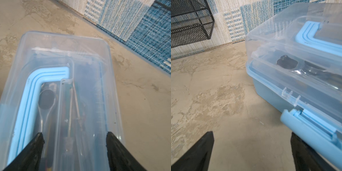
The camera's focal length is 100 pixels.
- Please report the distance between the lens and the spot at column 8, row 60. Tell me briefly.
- Close to 24.3 cm.
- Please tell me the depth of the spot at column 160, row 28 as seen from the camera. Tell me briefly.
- Close to 30.9 cm.
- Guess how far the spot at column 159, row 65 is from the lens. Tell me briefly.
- About 37.6 cm.
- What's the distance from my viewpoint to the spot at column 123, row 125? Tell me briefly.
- About 24.5 cm.
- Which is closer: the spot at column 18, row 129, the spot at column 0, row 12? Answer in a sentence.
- The spot at column 18, row 129 is closer to the camera.
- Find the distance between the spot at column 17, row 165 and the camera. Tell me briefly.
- Depth: 5.5 cm.
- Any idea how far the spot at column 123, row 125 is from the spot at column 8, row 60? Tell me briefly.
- About 34.1 cm.
